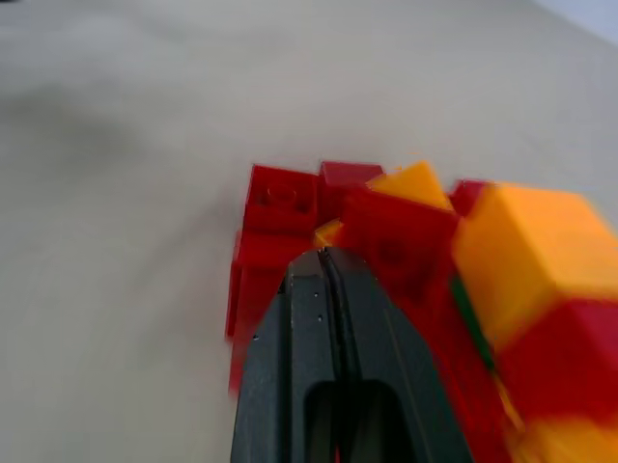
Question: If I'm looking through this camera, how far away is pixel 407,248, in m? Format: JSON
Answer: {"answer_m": 0.111}

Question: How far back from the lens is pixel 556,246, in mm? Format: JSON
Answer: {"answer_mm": 92}

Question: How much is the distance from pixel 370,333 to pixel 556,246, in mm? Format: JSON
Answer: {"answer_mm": 60}

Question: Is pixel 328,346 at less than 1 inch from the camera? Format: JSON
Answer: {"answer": false}

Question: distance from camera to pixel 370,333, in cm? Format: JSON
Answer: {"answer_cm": 6.3}

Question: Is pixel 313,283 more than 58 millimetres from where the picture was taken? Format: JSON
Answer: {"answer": true}

